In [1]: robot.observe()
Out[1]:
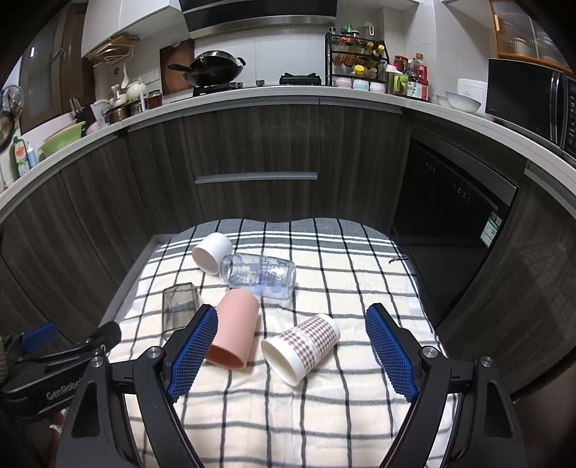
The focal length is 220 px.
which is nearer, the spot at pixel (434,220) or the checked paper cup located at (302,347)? The checked paper cup located at (302,347)
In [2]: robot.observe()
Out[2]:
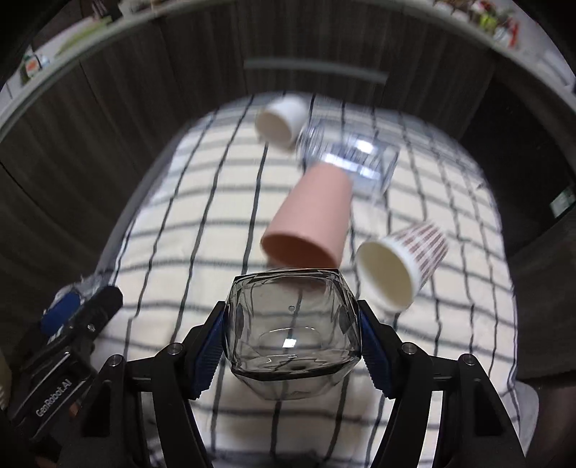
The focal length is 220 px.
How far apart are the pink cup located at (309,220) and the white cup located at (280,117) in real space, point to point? 7.0 in
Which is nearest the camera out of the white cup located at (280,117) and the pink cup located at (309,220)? The pink cup
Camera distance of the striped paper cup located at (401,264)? 6.4 in
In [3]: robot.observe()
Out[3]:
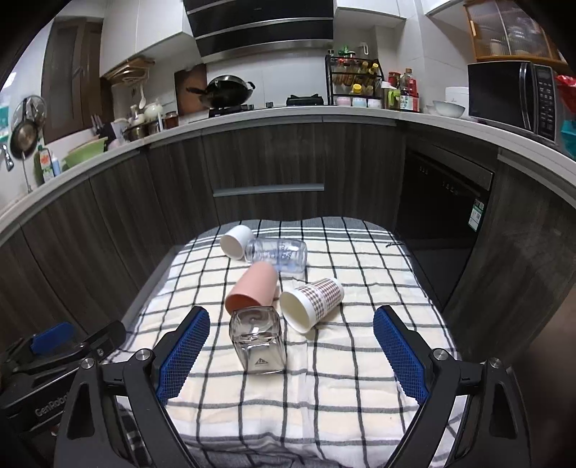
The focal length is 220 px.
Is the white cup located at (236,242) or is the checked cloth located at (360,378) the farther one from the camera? The white cup
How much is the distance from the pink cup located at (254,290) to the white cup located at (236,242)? 7.2 in
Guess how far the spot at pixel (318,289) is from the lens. 13.5 in
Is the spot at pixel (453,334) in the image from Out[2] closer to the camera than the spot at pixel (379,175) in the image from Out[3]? Yes
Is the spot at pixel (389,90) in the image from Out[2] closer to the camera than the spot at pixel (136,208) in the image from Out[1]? Yes
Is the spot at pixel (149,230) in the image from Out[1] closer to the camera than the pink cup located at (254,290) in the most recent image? No
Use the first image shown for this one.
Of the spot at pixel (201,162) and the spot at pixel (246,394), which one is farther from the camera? The spot at pixel (201,162)
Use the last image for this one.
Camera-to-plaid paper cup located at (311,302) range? 12.6 in
